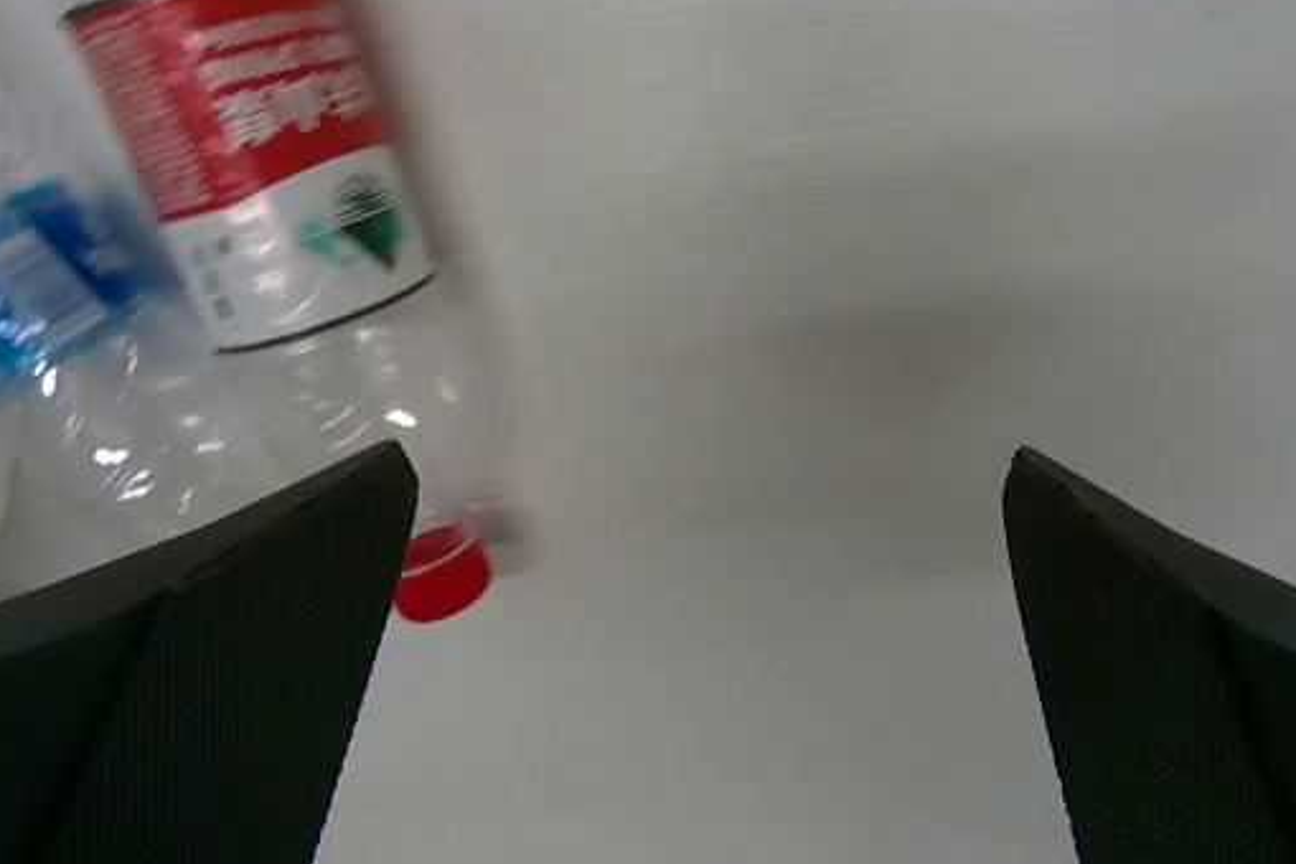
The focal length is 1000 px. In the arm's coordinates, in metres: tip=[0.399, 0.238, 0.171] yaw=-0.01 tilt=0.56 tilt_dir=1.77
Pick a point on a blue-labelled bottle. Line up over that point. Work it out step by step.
Blue-labelled bottle: pixel (36, 273)
Going straight down, the gripper lands at: (797, 231)
Error right in the image ≈ -0.208 m
Error up in the image ≈ -0.007 m
Image right, in the arm's axes = (cos(yaw), sin(yaw)) = (cos(-0.01), sin(-0.01)) = (1.000, -0.010)
Image up, in the arm's axes = (-sin(yaw), cos(yaw)) = (0.010, 1.000)
Move = error right · image right + error up · image up = -0.208 · (1.000, -0.010) + (-0.007) · (0.010, 1.000) = (-0.208, -0.005) m
Target = tip + move = (0.399, 0.238) + (-0.208, -0.005) = (0.191, 0.233) m
Distance to move = √((-0.208)² + (-0.005)²) = 0.208 m
Lined up before moving (within 0.02 m)? 0.208 ≥ 0.02, so no
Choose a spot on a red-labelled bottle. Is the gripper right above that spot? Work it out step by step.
Red-labelled bottle: pixel (265, 161)
Going straight down, the gripper lands at: (797, 231)
Error right in the image ≈ -0.128 m
Error up in the image ≈ 0.027 m
Image right, in the arm's axes = (cos(yaw), sin(yaw)) = (cos(-0.01), sin(-0.01)) = (1.000, -0.010)
Image up, in the arm's axes = (-sin(yaw), cos(yaw)) = (0.010, 1.000)
Move = error right · image right + error up · image up = -0.128 · (1.000, -0.010) + 0.027 · (0.010, 1.000) = (-0.128, 0.028) m
Target = tip + move = (0.399, 0.238) + (-0.128, 0.028) = (0.271, 0.266) m
Distance to move = √((-0.128)² + 0.028²) = 0.131 m
Lined up (within 0.02 m)? 0.131 ≥ 0.02, so no
